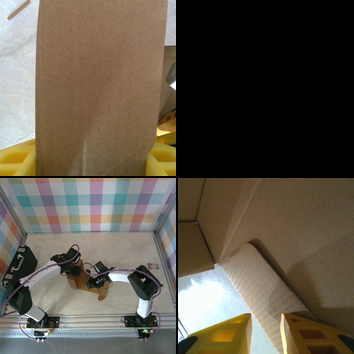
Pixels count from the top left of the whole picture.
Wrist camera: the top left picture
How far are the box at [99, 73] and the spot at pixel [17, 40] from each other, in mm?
187 millimetres
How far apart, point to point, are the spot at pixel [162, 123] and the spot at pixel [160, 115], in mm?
14 millimetres
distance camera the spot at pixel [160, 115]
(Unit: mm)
213 millimetres
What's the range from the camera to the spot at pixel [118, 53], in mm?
55 millimetres
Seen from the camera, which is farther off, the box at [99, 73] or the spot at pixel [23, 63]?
The spot at pixel [23, 63]
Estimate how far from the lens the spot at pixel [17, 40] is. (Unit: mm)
200 millimetres
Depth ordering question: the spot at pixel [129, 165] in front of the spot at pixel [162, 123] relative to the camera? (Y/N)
Y
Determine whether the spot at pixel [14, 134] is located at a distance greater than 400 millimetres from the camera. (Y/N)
N
